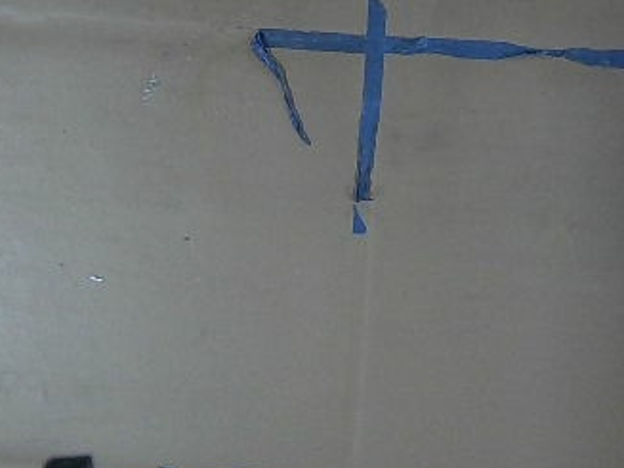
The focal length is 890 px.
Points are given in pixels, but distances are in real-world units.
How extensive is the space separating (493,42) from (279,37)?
11.4 cm

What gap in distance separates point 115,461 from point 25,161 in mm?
169

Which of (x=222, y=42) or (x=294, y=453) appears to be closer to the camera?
(x=222, y=42)

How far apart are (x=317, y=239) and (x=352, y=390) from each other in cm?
8.4

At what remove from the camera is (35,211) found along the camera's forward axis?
47.1 cm

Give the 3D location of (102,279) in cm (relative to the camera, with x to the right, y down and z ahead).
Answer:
(-11.2, 2.4, 47.8)

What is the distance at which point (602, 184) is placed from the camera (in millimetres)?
481

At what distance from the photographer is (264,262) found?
48.0 centimetres

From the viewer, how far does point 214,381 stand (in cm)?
48.7

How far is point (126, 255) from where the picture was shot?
1.563 feet

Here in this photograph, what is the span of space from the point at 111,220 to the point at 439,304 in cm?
18.2

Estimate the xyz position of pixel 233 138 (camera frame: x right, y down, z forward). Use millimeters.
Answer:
(-42, -51, 470)

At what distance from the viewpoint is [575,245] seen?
1.591ft

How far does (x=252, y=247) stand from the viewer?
0.478m

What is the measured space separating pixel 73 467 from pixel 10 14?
14.48 inches

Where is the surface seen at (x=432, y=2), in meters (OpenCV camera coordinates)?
(0.064, -0.123, 0.465)

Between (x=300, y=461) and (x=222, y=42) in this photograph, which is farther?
(x=300, y=461)

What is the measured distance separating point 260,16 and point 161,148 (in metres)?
0.088

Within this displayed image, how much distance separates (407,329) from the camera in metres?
0.488

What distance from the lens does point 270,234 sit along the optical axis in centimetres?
47.8
